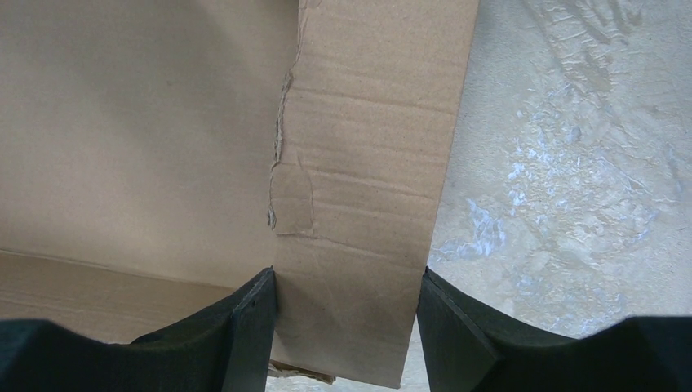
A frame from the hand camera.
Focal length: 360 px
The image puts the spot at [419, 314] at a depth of 0.132 m.
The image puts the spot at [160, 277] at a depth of 0.211 m.
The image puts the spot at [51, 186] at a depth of 0.207 m.
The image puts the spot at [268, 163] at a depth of 0.191 m.
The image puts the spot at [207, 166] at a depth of 0.195 m.
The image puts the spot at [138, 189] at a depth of 0.202 m.
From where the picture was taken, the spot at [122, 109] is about 0.193 m away.
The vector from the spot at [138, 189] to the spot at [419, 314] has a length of 0.171 m.
